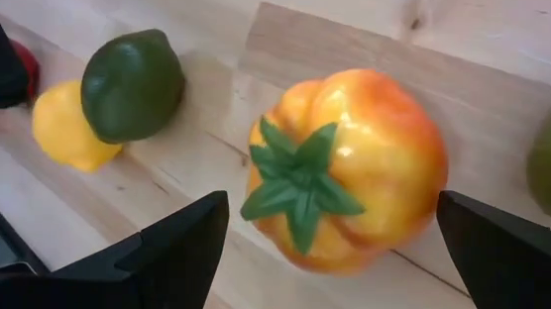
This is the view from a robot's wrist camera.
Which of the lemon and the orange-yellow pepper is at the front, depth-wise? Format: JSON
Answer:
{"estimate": "orange-yellow pepper"}
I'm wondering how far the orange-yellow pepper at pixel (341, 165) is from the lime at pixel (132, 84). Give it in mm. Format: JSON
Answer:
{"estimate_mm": 143}
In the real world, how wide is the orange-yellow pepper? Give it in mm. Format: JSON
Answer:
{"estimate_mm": 74}
